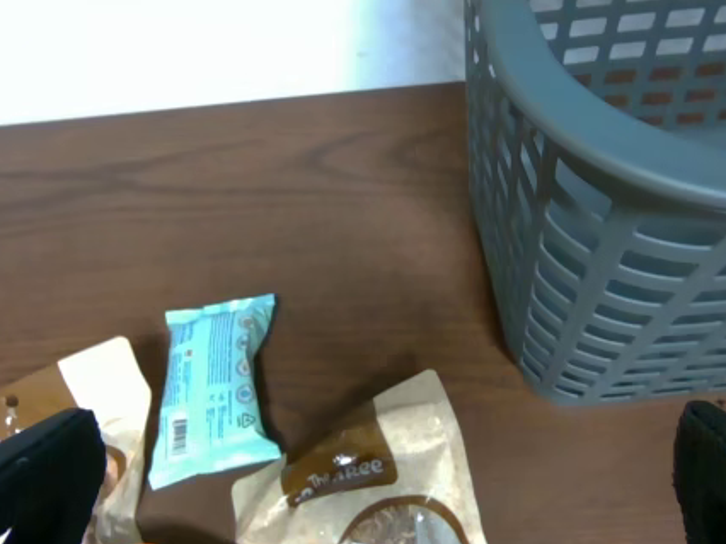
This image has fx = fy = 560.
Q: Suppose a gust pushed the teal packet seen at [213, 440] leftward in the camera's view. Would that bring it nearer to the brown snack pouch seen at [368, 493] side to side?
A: no
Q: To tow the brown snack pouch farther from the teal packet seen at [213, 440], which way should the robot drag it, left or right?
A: right
